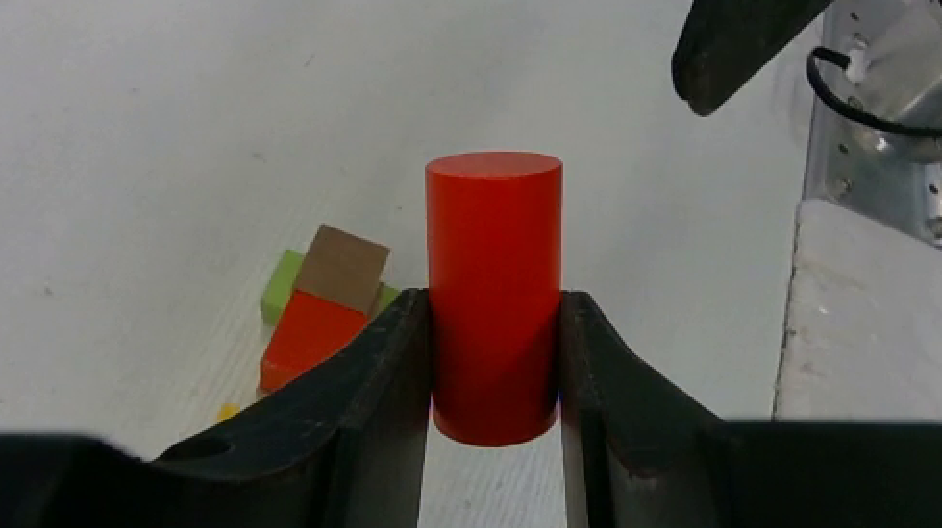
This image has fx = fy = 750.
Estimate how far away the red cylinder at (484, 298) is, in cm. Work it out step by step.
Actual size ~ 2.3 cm
Opposite edges: (431, 298), (560, 298)
Size in pixels = 560 - 431 = 129 px
Depth = focal length * actual size / size in pixels = 750 * 2.3 / 129 = 13.4 cm
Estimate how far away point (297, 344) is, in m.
0.23
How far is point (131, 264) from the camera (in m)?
0.31
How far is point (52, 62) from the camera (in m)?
0.34
